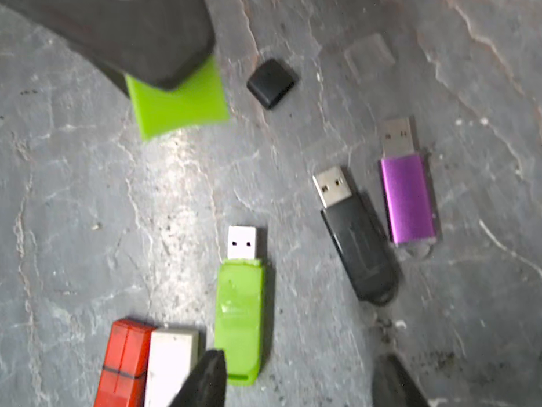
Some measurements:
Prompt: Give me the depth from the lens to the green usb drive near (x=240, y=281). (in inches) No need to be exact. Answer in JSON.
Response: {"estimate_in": 6}

